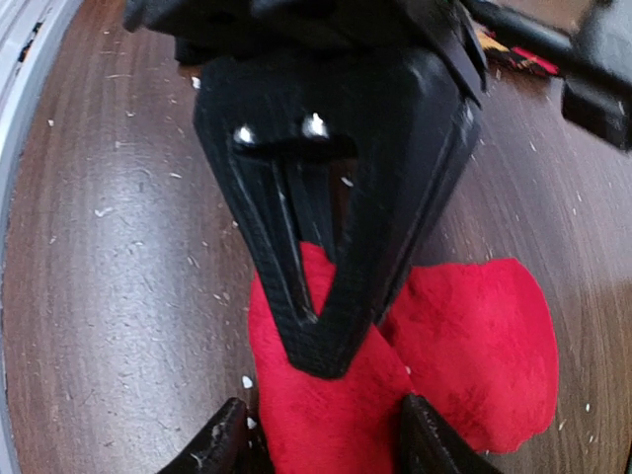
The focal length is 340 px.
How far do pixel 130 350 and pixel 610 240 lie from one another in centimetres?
27.7

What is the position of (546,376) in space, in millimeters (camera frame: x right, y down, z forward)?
(97, 61, 112)

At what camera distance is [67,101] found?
0.13 meters

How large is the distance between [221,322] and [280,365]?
0.03 m

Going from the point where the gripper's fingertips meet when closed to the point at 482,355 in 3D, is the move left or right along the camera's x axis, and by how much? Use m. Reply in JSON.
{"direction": "right", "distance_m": 0.060}

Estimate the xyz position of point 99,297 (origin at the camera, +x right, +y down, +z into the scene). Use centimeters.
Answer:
(-8.2, 2.3, 10.4)

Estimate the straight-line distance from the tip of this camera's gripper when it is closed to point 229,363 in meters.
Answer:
0.04

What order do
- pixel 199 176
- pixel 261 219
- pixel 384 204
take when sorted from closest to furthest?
pixel 384 204, pixel 261 219, pixel 199 176

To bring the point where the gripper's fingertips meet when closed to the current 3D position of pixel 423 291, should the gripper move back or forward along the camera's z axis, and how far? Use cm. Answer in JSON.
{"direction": "forward", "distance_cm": 2.7}

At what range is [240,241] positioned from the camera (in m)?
0.12

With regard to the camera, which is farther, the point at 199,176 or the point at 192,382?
the point at 199,176

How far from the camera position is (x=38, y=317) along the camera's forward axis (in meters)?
0.10

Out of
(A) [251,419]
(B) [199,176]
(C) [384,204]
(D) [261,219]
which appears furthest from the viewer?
(B) [199,176]

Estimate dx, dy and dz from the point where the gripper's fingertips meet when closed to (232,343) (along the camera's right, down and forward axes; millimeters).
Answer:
(-32, -17, 18)

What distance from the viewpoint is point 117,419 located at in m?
0.09

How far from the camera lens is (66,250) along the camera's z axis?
107 mm

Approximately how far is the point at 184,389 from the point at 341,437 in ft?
0.19

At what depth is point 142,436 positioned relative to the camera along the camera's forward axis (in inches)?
3.61

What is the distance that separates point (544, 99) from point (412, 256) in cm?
21.9

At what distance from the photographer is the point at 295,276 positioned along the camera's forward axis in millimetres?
86

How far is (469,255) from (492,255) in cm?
1.4

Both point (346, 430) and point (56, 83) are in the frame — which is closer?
point (346, 430)

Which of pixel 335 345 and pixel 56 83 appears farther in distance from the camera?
pixel 56 83

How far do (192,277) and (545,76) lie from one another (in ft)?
0.97

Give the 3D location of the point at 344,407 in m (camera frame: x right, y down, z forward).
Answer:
(0.006, 0.046, 0.082)

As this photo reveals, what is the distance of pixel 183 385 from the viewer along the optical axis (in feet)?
0.33

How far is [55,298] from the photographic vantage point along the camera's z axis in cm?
10.0
